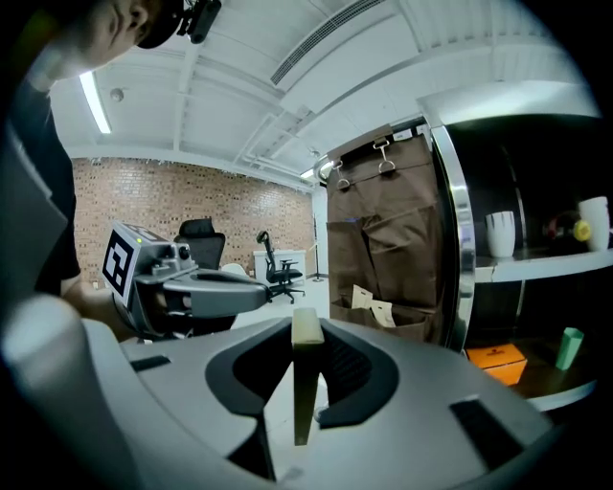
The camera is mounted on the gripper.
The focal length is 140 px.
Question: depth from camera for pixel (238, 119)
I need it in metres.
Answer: 1.710 m.

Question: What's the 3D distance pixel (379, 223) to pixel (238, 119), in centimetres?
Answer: 269.1 cm.

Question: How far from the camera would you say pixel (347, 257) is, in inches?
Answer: 12.2 in.

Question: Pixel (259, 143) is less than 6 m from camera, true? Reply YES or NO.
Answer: YES.

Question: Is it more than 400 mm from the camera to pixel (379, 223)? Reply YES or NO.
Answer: NO.

